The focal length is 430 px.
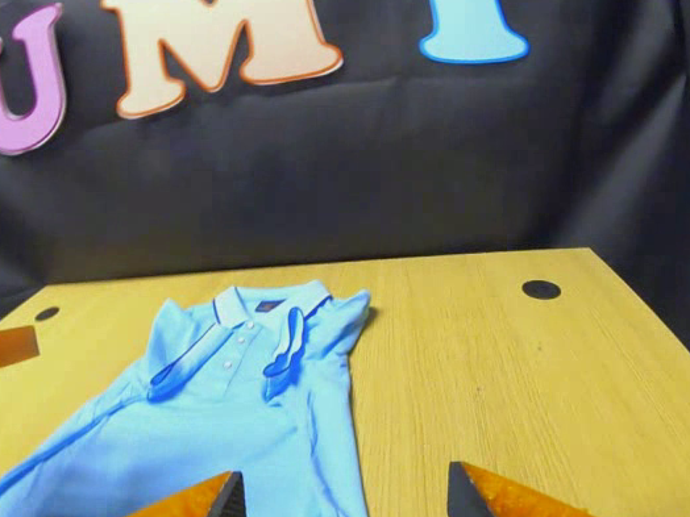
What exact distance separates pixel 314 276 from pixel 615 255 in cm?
56.6

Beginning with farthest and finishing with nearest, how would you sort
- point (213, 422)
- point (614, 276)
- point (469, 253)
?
1. point (469, 253)
2. point (614, 276)
3. point (213, 422)

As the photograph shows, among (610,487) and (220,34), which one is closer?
(610,487)

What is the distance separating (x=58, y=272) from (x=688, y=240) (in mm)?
1290

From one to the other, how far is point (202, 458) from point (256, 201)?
1.503ft

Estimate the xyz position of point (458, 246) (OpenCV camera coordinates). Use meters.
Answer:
(0.192, -0.025, 0.690)

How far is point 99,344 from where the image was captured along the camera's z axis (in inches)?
21.29

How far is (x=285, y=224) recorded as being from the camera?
682mm

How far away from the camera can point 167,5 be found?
19.61 inches

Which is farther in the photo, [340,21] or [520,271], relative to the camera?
[520,271]

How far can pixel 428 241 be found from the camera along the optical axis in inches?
27.11

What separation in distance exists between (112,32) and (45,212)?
1.270 ft

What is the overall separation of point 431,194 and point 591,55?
393mm

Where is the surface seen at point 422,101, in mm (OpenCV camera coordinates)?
(113, -264, 575)

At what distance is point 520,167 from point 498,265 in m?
0.182

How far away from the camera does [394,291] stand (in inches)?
23.48

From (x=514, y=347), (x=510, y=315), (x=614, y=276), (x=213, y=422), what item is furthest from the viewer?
(x=614, y=276)

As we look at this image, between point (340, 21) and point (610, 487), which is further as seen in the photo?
point (340, 21)

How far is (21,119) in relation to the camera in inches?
20.67

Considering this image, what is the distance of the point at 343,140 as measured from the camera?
0.608 metres

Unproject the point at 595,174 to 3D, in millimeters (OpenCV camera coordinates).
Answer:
(432, -176, 623)

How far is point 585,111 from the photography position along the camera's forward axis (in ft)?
1.856

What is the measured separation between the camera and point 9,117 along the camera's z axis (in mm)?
514
